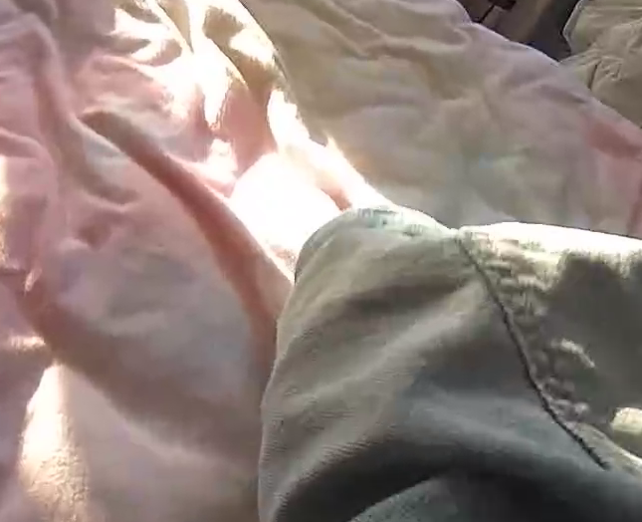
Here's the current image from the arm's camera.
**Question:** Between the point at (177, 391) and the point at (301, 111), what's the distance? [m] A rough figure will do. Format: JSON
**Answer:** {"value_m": 0.18}

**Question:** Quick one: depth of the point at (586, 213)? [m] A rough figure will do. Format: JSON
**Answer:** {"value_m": 0.37}

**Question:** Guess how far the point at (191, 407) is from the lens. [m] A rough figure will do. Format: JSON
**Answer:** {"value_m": 0.19}

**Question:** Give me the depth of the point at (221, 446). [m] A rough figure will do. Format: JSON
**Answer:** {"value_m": 0.18}

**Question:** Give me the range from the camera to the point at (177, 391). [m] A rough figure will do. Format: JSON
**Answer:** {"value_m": 0.19}

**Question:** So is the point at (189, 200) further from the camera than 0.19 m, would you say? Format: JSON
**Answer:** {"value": true}

